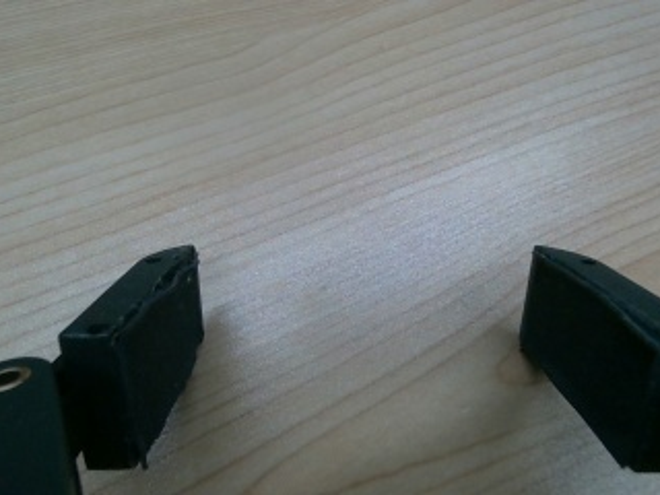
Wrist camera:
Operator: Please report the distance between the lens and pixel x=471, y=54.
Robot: Around 0.153 m
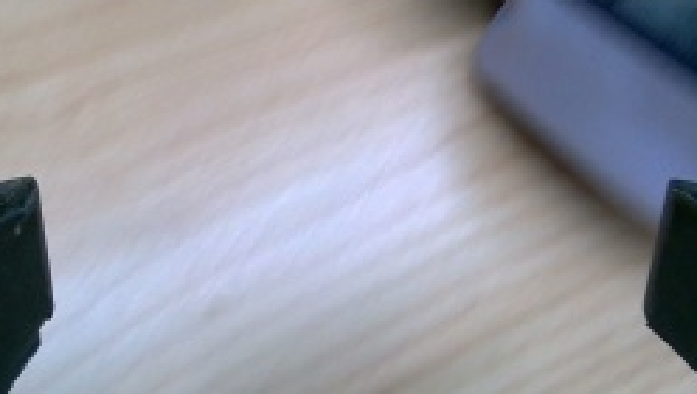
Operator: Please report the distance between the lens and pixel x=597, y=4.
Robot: Around 0.145 m
